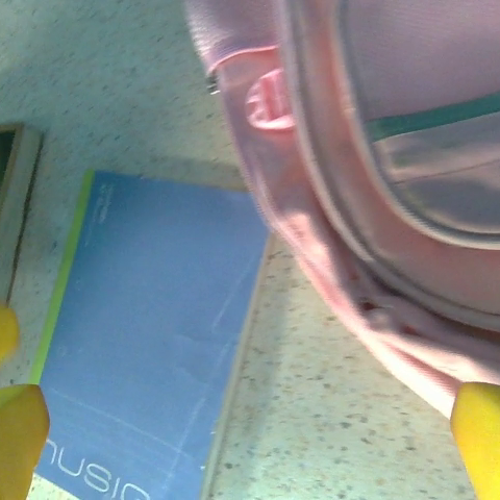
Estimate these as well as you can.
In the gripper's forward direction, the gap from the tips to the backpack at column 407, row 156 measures 8.1 cm.
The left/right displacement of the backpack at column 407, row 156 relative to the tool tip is 5.9 cm right.
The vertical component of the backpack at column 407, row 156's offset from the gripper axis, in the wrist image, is 3.9 cm up.
